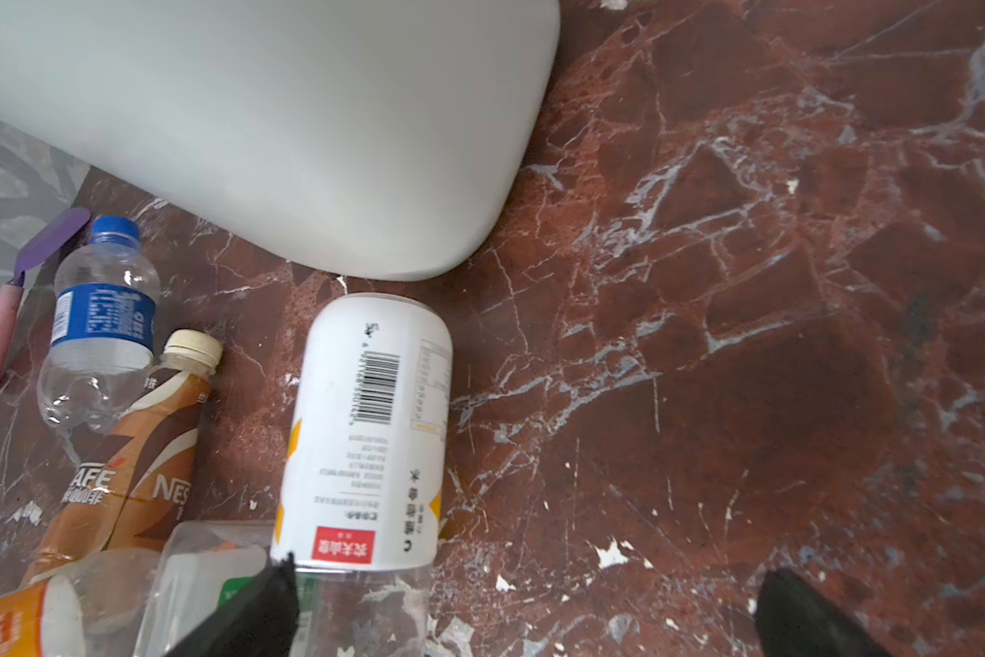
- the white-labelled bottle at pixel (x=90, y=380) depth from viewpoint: 33.8 centimeters
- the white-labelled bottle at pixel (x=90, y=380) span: 15.5 centimeters
